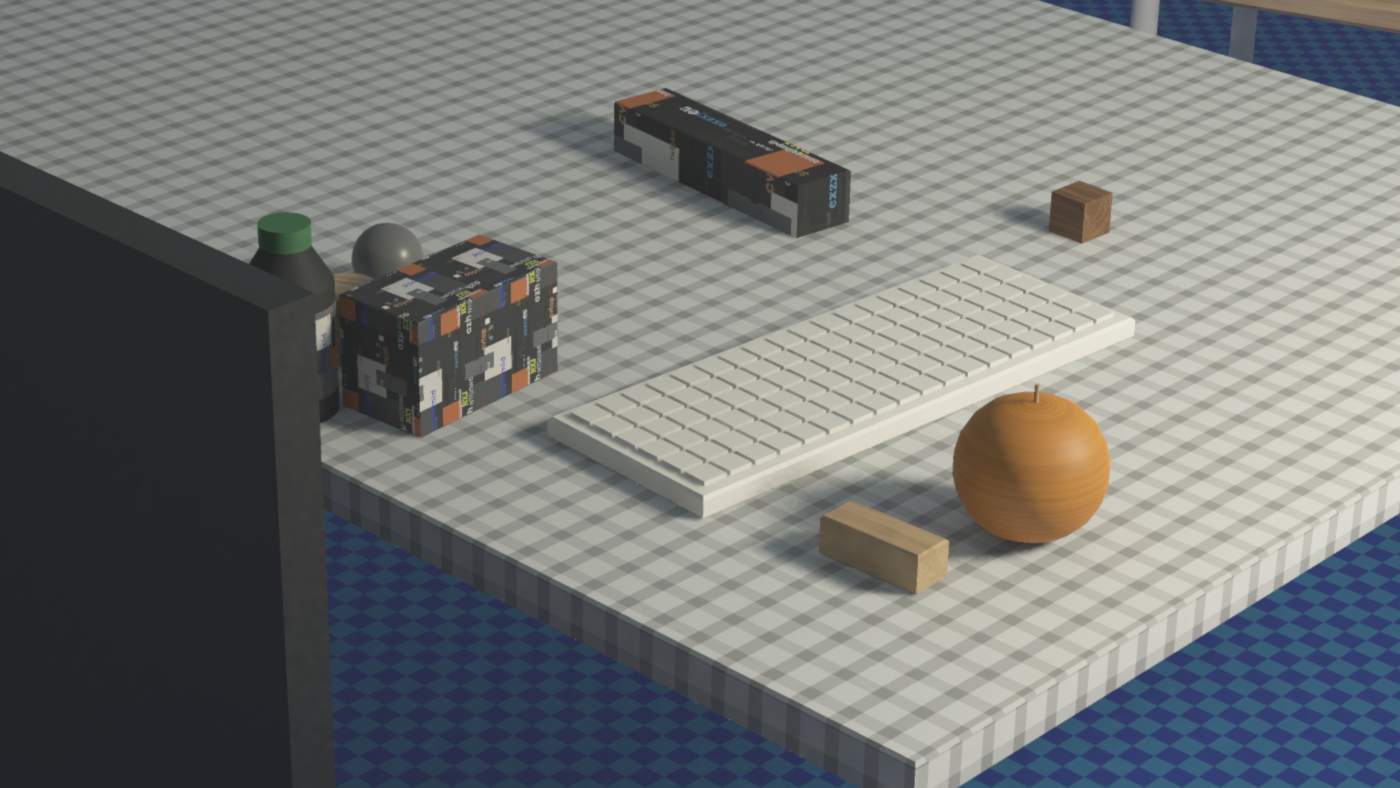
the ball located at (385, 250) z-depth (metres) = 1.86
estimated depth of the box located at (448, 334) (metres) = 1.70
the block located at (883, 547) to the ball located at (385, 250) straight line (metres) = 0.45
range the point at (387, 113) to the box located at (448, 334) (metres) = 0.51
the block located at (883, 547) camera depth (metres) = 1.56
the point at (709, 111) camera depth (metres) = 2.08
